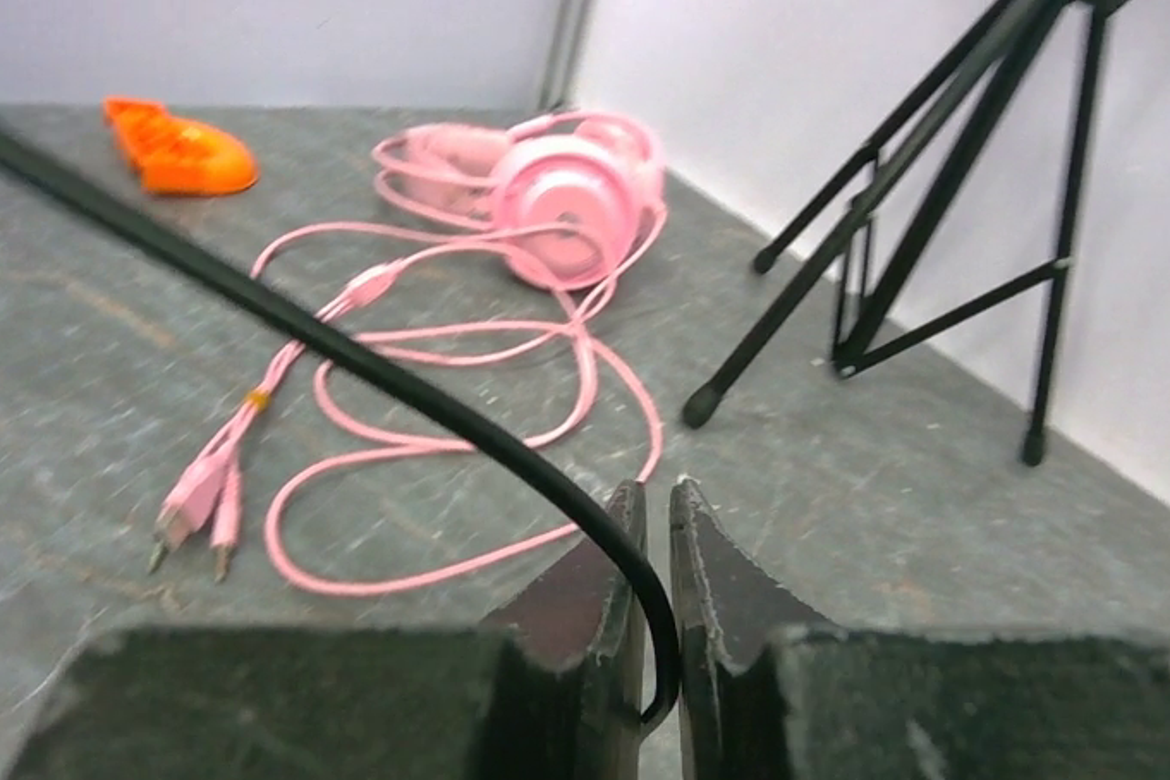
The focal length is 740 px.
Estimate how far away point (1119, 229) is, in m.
0.58
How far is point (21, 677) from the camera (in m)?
0.24
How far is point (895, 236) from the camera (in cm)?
68.4
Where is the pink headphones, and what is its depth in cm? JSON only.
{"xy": [560, 191], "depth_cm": 47.5}
